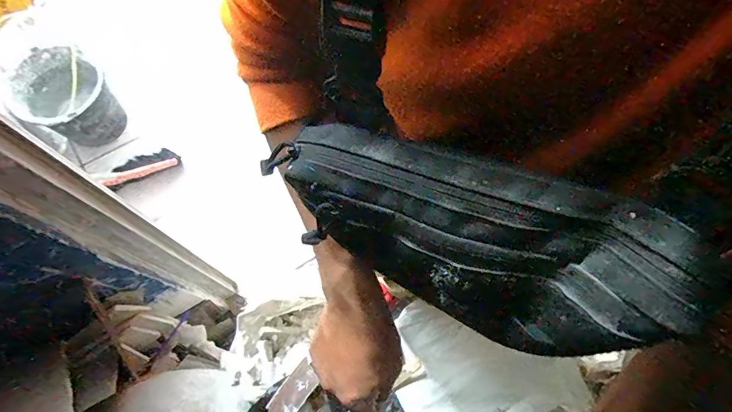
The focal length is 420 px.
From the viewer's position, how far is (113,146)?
4.443 ft

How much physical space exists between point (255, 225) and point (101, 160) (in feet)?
1.721

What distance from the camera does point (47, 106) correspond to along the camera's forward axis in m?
1.191

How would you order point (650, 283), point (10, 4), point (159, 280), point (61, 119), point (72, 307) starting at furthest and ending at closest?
point (10, 4) → point (61, 119) → point (159, 280) → point (72, 307) → point (650, 283)

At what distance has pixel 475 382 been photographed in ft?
2.405

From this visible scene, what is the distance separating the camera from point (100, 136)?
1.305 meters

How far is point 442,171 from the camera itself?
0.223 metres

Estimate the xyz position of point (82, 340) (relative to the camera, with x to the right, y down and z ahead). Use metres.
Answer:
(-0.450, 0.213, 0.679)

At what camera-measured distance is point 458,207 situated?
0.723 ft

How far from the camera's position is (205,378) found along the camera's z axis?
29.86 inches

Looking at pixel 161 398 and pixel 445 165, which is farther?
pixel 161 398

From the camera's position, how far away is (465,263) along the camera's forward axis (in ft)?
0.753

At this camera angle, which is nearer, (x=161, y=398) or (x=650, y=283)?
(x=650, y=283)

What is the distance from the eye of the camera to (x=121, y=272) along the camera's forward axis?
2.306 ft

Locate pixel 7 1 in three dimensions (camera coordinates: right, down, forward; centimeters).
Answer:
(-107.4, -61.4, 129.2)

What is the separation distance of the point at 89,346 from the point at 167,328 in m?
0.157

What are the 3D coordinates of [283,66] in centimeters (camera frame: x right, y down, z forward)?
(-6.2, -10.6, 32.3)

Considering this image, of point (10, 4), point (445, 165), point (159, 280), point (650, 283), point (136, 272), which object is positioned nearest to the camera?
point (650, 283)

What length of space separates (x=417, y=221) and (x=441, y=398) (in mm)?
591

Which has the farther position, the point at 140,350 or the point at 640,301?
the point at 140,350

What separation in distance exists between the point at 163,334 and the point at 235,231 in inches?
28.60

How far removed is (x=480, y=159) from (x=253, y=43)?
7.85 inches

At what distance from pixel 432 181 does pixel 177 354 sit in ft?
2.612
